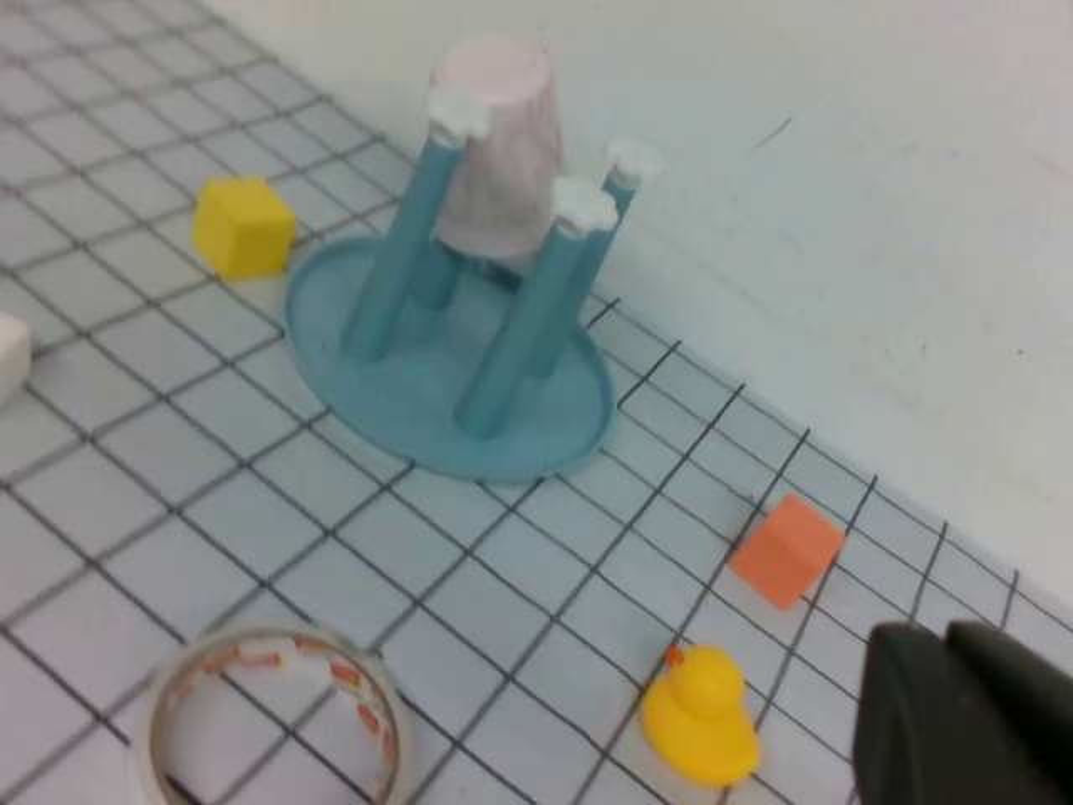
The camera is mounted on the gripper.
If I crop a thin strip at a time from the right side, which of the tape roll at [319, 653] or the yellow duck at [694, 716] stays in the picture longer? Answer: The tape roll.
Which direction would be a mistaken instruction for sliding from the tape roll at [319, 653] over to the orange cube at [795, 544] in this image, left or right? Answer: Left.
